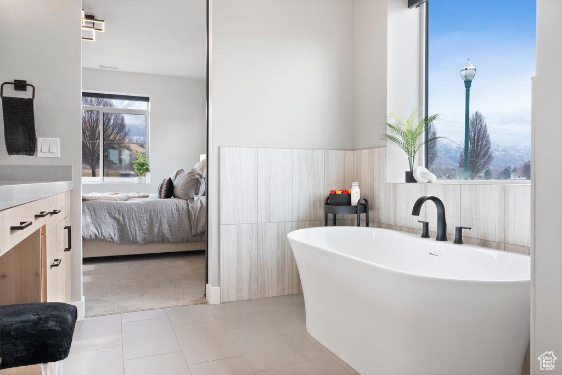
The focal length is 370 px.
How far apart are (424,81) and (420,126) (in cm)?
55

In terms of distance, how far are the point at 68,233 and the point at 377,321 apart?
6.30 feet

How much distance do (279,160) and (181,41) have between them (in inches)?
120

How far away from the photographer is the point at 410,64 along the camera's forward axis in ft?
9.89

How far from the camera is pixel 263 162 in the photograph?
2934 mm

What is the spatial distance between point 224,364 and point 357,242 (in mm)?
1269

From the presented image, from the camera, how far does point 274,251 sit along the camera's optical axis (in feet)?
9.82

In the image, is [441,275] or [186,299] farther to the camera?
[186,299]

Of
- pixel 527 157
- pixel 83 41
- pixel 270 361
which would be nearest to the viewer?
pixel 270 361

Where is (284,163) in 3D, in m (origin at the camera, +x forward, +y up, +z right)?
(3.01, 0.19, 0.03)

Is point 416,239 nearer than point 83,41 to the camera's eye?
Yes

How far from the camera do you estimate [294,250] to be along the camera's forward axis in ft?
7.37

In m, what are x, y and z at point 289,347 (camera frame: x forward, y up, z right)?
(2.10, -0.90, 0.05)

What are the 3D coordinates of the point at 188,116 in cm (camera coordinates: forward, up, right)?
(698, 132, -172)

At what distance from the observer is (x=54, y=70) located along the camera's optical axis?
7.73 ft

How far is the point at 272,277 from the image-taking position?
9.80 feet

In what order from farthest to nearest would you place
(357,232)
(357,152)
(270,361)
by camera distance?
(357,152)
(357,232)
(270,361)

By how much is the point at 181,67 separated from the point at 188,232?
3205 mm

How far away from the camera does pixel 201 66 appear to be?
20.4ft

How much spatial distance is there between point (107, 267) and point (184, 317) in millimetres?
1719

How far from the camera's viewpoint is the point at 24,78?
230 cm

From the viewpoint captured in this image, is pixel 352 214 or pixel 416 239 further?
pixel 352 214

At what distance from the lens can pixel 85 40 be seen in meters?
5.01
